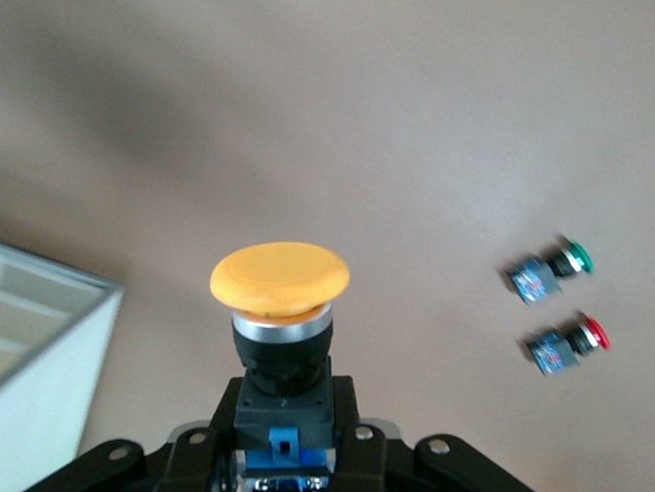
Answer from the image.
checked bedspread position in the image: not visible
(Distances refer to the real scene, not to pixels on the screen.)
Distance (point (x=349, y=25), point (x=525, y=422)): 0.513 m
